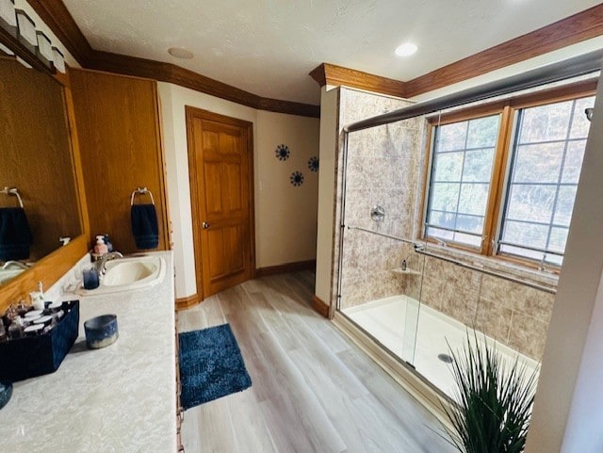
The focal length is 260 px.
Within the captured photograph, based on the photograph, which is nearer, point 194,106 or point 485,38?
point 485,38

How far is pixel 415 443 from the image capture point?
1453 millimetres

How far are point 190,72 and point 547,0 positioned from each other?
267 cm

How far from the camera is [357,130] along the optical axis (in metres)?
2.41

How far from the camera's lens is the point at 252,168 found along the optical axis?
3451 mm

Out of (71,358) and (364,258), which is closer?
(71,358)

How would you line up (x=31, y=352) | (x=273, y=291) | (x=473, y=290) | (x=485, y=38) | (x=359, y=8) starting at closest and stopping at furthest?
(x=31, y=352)
(x=359, y=8)
(x=485, y=38)
(x=473, y=290)
(x=273, y=291)

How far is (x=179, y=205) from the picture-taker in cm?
267

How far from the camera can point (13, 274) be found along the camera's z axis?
1063 millimetres

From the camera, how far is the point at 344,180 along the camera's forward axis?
252 cm

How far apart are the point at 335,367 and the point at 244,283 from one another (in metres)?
1.87

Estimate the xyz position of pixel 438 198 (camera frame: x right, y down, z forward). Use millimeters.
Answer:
(1491, -308, 2832)

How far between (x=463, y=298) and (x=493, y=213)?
0.84 meters

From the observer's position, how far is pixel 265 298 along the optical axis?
3.15m

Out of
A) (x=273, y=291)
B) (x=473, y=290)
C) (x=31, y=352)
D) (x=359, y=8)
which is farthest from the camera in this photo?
(x=273, y=291)

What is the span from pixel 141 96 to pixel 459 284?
3.21m

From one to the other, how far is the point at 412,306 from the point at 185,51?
3285mm

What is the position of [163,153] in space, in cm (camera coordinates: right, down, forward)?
(-113, -59, 212)

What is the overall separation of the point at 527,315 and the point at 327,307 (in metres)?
1.66

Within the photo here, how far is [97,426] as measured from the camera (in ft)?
2.19

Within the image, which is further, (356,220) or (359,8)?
(356,220)

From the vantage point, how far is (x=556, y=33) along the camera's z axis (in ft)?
5.67

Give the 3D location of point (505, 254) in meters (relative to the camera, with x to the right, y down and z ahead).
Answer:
(1.80, 0.25, 2.29)
